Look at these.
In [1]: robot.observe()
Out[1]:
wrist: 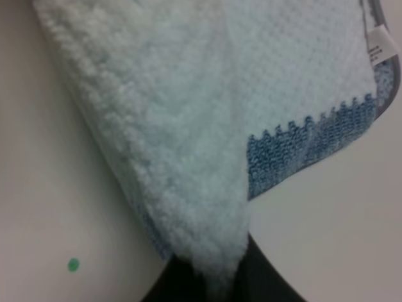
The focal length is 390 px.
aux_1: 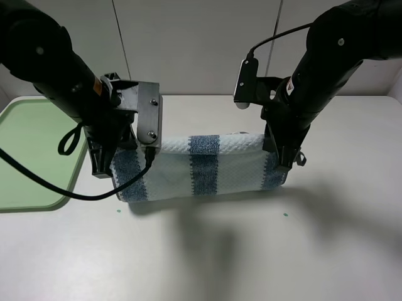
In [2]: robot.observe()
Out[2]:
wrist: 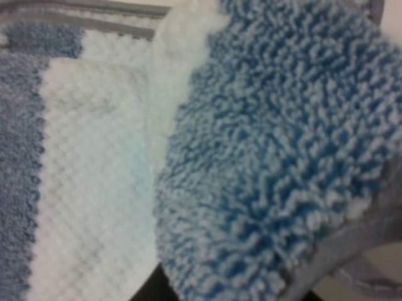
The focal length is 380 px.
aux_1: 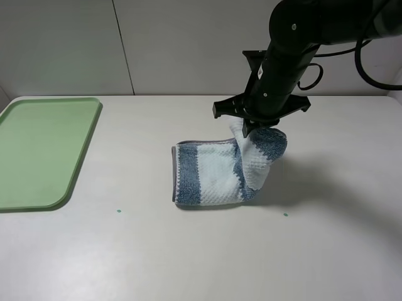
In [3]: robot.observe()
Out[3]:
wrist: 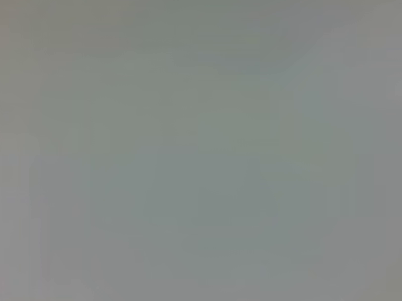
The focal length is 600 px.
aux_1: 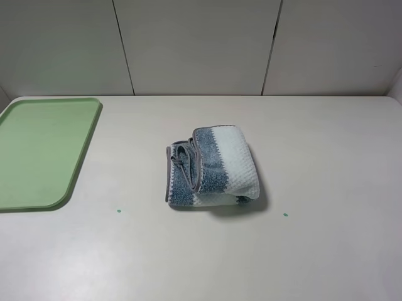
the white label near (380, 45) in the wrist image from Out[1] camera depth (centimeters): 25.4
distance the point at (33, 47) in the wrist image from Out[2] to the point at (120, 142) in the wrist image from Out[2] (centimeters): 7.4
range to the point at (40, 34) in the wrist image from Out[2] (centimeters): 22.0
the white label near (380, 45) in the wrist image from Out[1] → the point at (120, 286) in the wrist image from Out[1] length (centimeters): 22.8
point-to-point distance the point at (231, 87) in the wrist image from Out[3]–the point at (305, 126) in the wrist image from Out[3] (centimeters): 7.6
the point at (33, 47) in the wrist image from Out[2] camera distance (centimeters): 22.2
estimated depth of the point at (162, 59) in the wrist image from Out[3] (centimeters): 54.8
